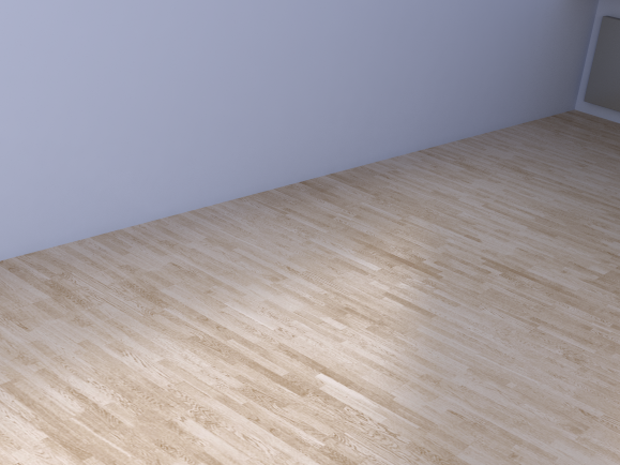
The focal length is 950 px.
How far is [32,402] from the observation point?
2.28m

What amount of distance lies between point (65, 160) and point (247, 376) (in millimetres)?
979

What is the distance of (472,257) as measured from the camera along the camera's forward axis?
3357mm

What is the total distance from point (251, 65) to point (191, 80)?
0.28 m

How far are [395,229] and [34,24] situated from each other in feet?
4.76

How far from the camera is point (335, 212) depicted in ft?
11.9

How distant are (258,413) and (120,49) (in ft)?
4.23

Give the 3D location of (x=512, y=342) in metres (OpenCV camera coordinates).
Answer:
(0.60, 0.33, 2.80)

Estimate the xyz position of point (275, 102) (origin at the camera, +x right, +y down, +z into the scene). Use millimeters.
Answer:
(-127, -491, 3611)

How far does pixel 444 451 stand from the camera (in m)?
2.25

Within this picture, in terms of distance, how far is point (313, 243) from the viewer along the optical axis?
332cm

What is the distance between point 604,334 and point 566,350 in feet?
0.65

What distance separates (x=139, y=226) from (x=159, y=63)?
557 millimetres

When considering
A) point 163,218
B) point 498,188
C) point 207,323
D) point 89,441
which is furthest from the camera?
point 498,188

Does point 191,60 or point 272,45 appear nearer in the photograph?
point 191,60

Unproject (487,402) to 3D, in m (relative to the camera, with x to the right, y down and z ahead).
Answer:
(0.47, 0.45, 2.48)

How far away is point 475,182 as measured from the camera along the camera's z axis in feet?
13.6

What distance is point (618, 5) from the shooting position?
5301mm

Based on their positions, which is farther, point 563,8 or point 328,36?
point 563,8

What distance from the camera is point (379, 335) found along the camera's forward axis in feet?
9.03

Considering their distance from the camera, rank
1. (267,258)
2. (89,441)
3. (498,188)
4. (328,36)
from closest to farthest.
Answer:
1. (89,441)
2. (267,258)
3. (328,36)
4. (498,188)

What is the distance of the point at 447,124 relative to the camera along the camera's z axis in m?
4.59

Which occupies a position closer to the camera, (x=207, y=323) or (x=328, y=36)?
(x=207, y=323)
